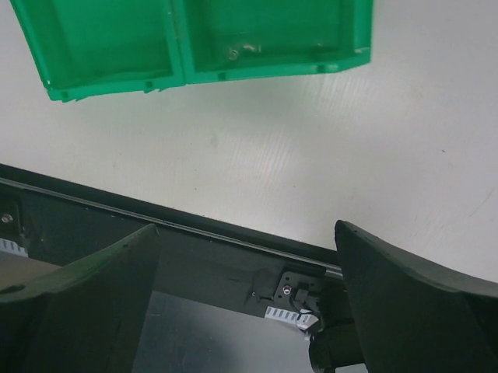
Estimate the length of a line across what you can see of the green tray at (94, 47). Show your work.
Real span ≈ 34.5 cm
Edges: (31, 50), (369, 50)
Span in pixels = 369 − 31 = 338 px
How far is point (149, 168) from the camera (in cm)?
42.2
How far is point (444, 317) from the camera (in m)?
0.07
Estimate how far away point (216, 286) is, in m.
0.50
